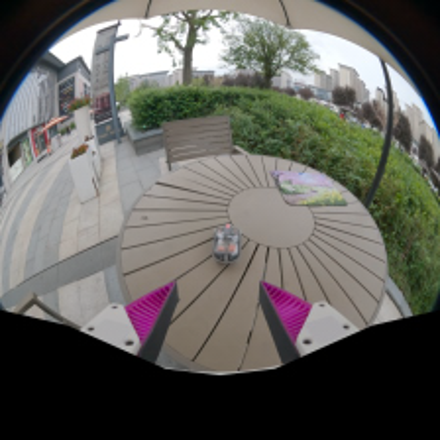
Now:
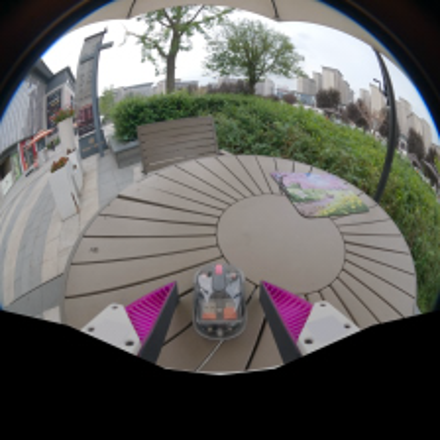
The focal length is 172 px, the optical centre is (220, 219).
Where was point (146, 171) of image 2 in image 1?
[169, 162]
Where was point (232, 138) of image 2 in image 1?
[247, 132]
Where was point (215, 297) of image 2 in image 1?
[224, 240]
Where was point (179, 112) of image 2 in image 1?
[197, 104]
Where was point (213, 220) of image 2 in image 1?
[225, 202]
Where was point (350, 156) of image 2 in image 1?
[354, 157]
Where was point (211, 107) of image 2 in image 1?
[227, 99]
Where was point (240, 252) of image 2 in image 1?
[241, 221]
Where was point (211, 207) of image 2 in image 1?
[224, 193]
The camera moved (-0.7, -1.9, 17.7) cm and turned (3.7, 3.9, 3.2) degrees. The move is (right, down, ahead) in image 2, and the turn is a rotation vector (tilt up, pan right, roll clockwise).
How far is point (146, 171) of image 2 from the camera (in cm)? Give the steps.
In image 1: (169, 162)
Lens distortion: too large to triangulate
Depth by eye ~ 91.5 cm
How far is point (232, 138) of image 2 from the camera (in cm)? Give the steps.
In image 1: (247, 132)
Lens distortion: too large to triangulate
Depth by eye ~ 227.8 cm
